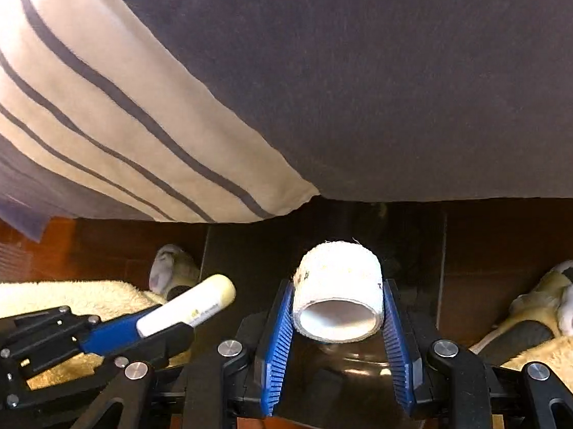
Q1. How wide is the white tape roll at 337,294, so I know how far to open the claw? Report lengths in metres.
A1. Around 0.031 m

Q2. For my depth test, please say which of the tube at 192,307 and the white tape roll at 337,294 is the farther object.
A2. The tube

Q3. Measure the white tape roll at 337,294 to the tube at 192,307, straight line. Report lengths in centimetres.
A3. Around 10.4 cm

